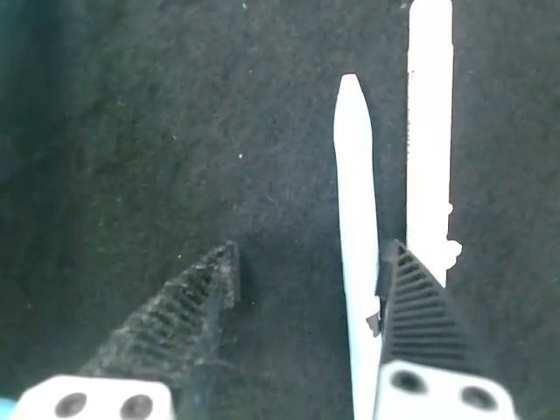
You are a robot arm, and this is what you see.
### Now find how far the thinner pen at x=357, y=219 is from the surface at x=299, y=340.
47 millimetres

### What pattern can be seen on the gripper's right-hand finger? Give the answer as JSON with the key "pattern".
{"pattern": "a row of parallel ridges"}

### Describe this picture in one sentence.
Two black gripper fingers on white mounts reach over a dark, speckled surface where two long, pale, pen-like sticks lie side by side.

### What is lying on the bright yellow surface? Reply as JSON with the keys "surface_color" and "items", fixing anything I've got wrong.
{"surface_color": "dark, nearly black, not bright yellow", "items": "two long, pale, pen-like sticks"}

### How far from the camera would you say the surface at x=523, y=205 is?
137 millimetres

